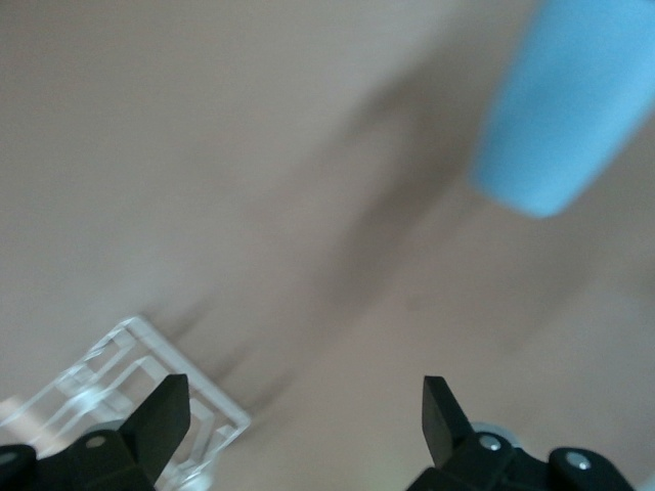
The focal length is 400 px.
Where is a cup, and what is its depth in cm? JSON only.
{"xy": [568, 113], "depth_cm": 20.9}
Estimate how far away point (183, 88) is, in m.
0.519
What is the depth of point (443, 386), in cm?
13.9
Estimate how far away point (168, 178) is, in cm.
53.2
